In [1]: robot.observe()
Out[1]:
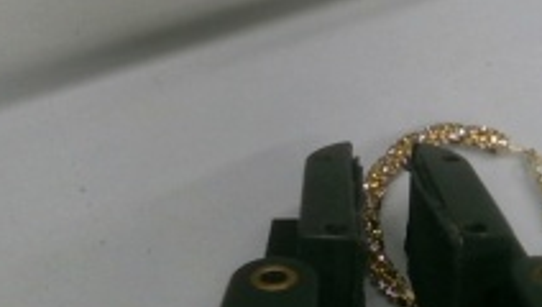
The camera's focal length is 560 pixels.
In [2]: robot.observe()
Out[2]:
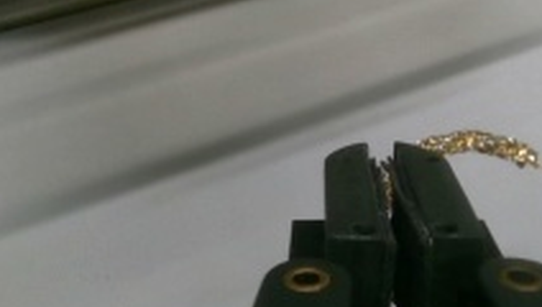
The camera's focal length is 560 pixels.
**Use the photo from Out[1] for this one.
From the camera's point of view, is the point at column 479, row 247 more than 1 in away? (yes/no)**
yes

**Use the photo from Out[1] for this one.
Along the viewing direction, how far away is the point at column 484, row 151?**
4.7 in

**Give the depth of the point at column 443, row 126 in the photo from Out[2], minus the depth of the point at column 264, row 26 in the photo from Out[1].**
2.7 in

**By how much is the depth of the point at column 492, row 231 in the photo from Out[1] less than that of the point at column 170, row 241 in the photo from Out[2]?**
4.4 in

